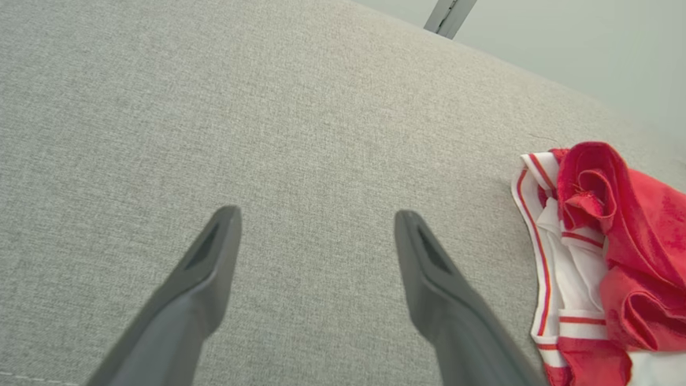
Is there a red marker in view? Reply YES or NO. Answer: NO
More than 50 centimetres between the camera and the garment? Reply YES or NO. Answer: NO
